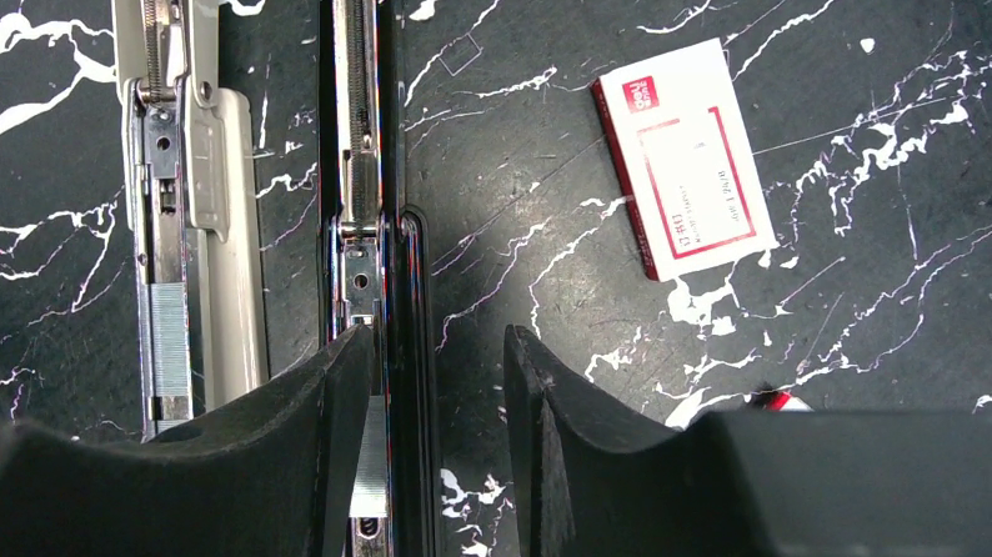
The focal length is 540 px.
Prompt: how far r the fingers from the red label at pixel (x=640, y=93)
[mm]
Response: 99 mm

